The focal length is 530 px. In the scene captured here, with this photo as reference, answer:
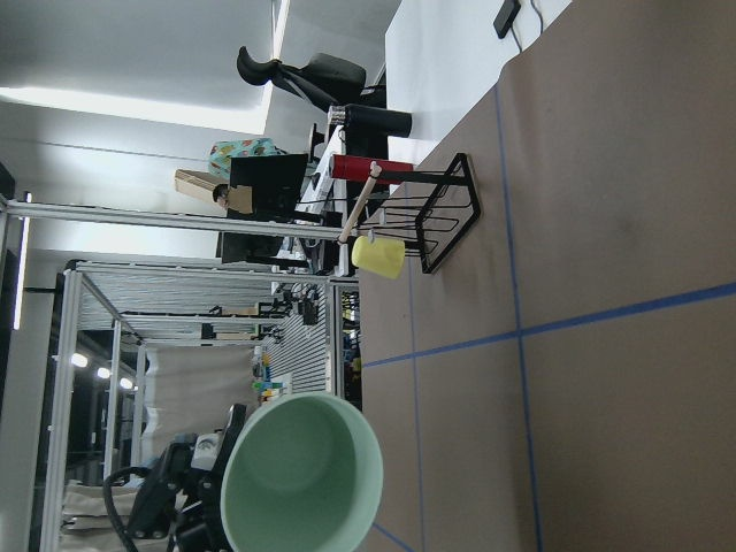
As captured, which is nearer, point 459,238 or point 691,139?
point 691,139

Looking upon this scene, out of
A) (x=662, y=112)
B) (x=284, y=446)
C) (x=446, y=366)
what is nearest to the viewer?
(x=284, y=446)

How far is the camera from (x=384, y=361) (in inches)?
51.47

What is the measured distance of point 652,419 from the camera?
520mm

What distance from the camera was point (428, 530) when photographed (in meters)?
1.02

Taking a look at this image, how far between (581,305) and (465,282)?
0.30m

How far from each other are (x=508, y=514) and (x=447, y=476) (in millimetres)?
201

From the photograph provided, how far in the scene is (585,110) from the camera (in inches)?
24.88

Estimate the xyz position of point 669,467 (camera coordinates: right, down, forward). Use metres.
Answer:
(0.285, 0.183, 0.499)

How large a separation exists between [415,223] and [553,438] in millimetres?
560

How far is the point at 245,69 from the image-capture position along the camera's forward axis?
110.57 inches

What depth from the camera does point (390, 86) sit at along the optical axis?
1678 mm

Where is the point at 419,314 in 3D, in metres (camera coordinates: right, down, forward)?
(0.106, 0.084, 1.106)

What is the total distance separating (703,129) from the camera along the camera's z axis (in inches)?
18.90

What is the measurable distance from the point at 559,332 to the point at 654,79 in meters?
0.30

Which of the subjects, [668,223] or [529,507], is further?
[529,507]

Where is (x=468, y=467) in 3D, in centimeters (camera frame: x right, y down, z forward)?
(16.6, 32.0, 87.7)

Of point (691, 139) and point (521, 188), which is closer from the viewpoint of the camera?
point (691, 139)

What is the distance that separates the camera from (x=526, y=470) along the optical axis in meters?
0.72

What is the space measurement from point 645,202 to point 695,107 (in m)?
0.10

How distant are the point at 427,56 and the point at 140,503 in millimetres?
1319

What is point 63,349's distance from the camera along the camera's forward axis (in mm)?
1854

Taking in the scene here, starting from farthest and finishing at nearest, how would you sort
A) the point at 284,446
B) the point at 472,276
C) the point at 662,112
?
the point at 472,276 > the point at 662,112 > the point at 284,446
